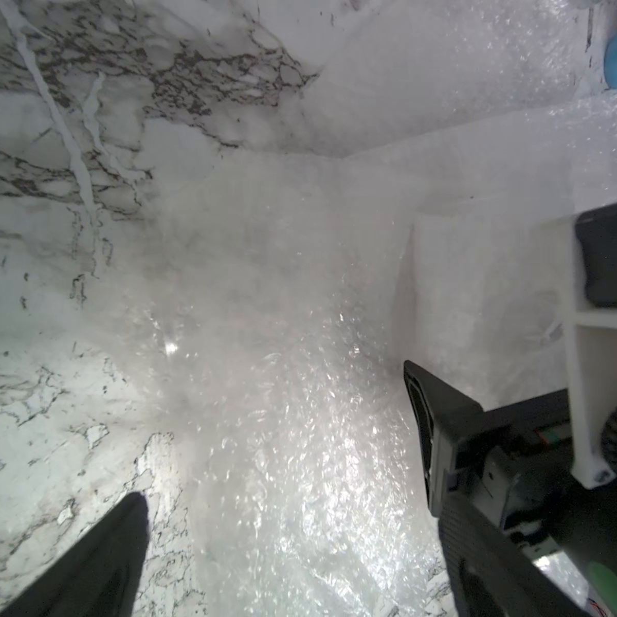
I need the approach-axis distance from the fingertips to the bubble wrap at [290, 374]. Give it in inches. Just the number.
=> 3.8
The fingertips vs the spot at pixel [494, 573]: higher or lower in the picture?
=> Higher.
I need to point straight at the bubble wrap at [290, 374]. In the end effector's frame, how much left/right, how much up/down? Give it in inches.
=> 0.1 to the right, then 1.1 down
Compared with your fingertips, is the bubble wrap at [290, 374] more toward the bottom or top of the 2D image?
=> Top.
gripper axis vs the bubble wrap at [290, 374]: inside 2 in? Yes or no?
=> Yes.
